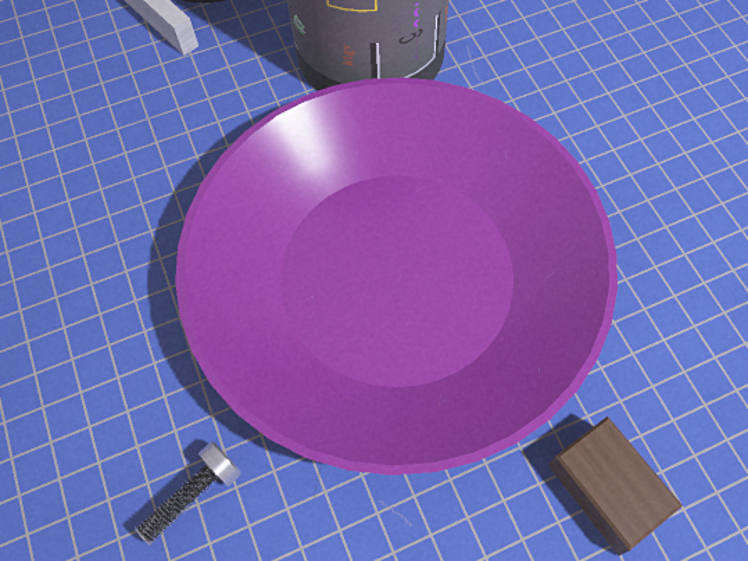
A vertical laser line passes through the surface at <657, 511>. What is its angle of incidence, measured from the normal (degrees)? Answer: 1
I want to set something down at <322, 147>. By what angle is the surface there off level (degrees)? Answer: 36
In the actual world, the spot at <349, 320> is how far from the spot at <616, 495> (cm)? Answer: 11
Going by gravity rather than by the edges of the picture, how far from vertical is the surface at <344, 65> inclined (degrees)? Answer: 0
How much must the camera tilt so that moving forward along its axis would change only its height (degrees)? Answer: 25
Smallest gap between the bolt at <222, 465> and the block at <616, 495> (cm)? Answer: 11
